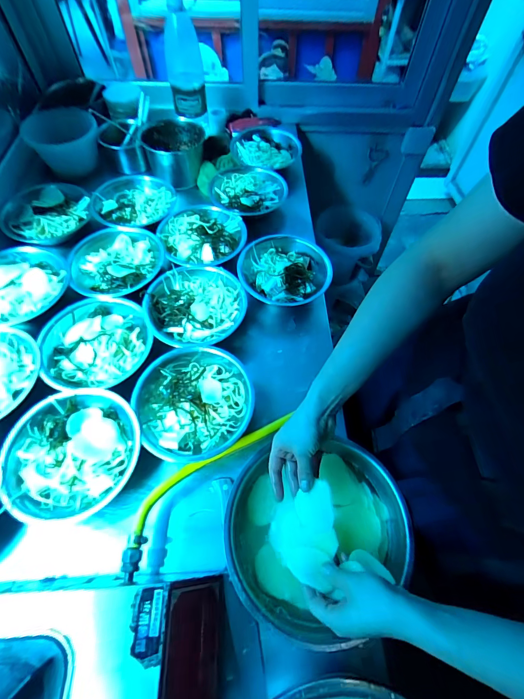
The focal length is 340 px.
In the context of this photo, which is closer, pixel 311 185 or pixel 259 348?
pixel 259 348

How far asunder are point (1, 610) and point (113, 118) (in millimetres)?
1032

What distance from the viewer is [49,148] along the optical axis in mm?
824

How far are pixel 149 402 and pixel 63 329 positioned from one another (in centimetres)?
21.6

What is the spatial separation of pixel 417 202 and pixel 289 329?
1776 mm

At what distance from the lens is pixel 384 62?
1974mm

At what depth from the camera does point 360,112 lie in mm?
1030

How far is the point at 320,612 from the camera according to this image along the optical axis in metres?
0.39

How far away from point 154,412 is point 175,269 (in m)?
0.28

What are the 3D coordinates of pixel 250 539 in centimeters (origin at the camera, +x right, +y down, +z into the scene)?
(-1.5, 25.9, 48.7)

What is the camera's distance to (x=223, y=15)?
1.64 metres

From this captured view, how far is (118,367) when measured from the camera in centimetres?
59.5

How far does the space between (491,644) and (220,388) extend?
0.42 m

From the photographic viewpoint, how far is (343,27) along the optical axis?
1.51m

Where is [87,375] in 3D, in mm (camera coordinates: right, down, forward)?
(-291, 40, 588)

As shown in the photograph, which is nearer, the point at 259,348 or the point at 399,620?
the point at 399,620

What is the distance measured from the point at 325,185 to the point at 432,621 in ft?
4.14

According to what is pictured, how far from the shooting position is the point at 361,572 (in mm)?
388

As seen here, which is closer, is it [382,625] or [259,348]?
[382,625]

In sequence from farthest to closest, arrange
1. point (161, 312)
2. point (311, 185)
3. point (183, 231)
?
point (311, 185) → point (183, 231) → point (161, 312)

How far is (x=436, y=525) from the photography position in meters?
0.42

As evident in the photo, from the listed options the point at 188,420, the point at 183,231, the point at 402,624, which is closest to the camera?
the point at 402,624

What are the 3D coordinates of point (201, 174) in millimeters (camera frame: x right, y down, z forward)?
(-150, -442, 841)
